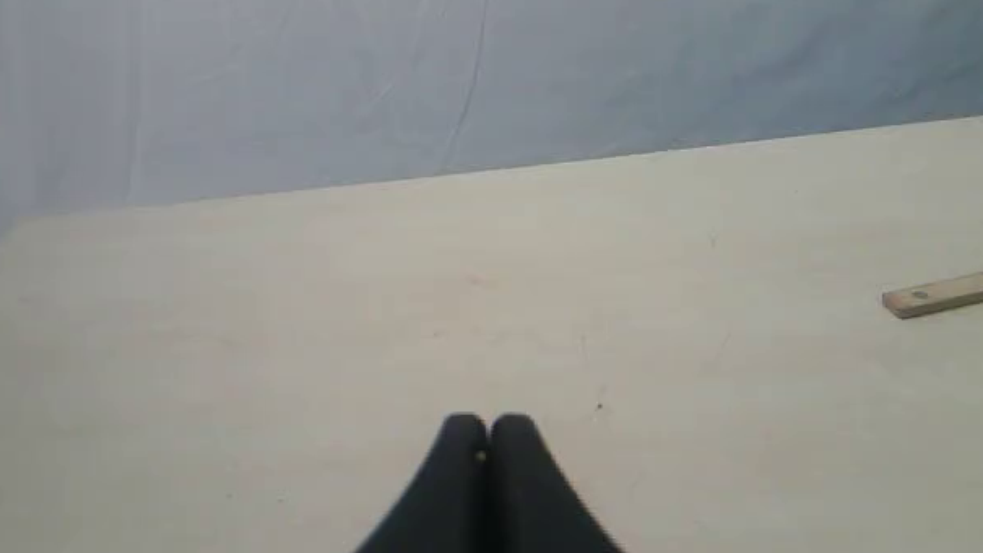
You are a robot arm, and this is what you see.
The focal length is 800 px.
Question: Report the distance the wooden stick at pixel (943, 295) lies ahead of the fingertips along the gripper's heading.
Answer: about 0.324 m

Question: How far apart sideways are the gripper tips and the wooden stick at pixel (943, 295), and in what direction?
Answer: right 0.261 m

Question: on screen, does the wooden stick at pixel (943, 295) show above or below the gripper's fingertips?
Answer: above

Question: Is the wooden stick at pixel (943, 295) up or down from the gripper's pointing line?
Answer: down

